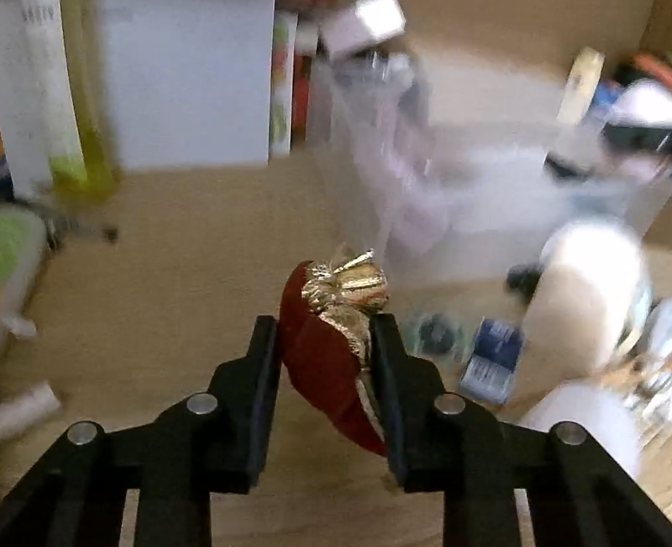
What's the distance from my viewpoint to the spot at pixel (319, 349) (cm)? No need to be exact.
That's 11cm.
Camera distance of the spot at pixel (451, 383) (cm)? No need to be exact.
Estimated at 19cm.
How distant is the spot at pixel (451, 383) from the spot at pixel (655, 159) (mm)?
Close to 170mm.
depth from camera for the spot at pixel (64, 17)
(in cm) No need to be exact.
Maybe 15cm.
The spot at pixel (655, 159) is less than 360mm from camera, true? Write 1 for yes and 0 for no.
1
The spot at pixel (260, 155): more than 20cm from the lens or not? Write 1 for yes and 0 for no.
1
